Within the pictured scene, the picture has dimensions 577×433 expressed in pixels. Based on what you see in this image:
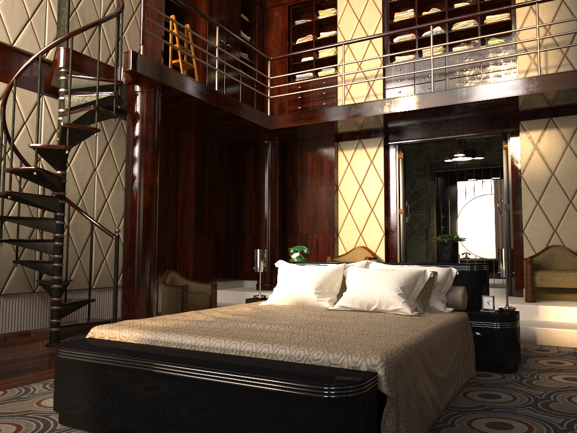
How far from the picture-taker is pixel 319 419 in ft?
4.90

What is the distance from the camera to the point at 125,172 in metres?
4.38

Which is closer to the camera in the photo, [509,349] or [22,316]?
[509,349]

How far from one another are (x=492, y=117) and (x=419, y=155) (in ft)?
6.73

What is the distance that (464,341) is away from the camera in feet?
9.23

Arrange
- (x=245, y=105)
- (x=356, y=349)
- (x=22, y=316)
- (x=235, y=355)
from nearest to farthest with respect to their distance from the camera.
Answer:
(x=356, y=349) → (x=235, y=355) → (x=22, y=316) → (x=245, y=105)

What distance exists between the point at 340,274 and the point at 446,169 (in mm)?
4948

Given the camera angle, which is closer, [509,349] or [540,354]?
[509,349]

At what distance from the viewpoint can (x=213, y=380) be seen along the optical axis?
1688 millimetres

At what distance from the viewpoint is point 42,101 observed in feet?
14.8

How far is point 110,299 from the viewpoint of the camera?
5.11 metres

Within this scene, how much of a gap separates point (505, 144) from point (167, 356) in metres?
4.80

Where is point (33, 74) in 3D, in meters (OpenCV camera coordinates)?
(-2.31, -1.29, 4.53)

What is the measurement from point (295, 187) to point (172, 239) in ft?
5.60

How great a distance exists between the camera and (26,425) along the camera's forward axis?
6.79ft

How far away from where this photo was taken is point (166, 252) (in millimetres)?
5819

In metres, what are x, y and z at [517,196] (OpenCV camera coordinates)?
(2.48, -0.22, 5.40)

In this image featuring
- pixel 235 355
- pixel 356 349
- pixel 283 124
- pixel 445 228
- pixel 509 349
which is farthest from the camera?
pixel 445 228

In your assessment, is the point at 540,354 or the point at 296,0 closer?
the point at 540,354

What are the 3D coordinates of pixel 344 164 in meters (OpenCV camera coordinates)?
(0.70, -0.65, 6.26)

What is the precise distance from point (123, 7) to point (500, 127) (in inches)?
159

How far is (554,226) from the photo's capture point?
200 inches

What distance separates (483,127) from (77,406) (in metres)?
5.04
